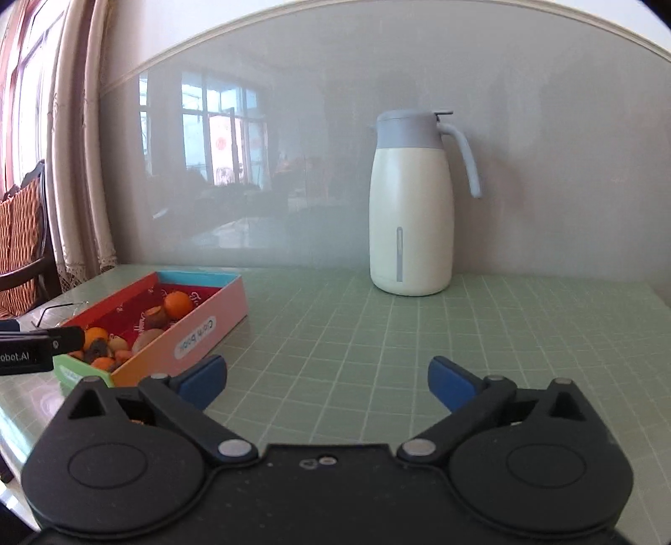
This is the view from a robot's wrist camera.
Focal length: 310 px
Along the camera's viewing axis, the spot at pixel (66, 330) is 15.3cm out.
In the comparison between the spot at pixel (291, 428) and the spot at pixel (463, 427), the closer to the camera is the spot at pixel (463, 427).
Seen from the camera, the spot at pixel (490, 502) lies at a depth of 3.8cm.
From where the picture was taken, the spot at pixel (95, 174) is about 63.0cm away.
